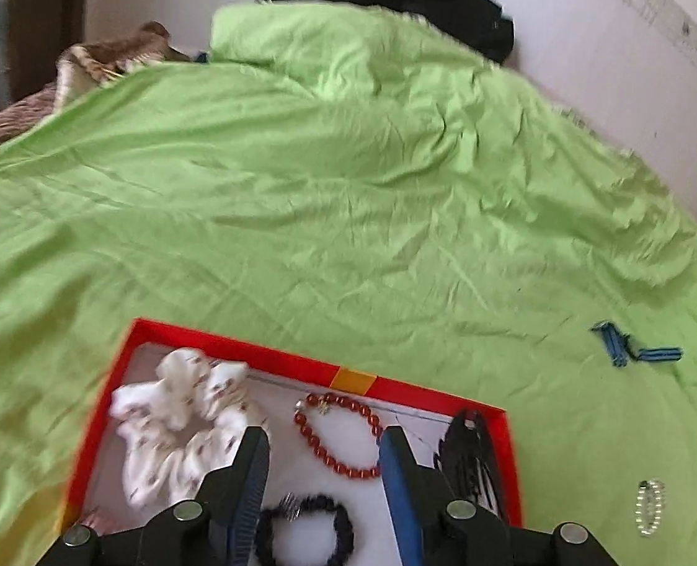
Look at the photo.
> Is there a rumpled green sheet in this image? Return JSON.
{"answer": true}
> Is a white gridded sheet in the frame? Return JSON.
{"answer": false}
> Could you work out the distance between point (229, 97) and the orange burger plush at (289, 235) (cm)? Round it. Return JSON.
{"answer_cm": null}
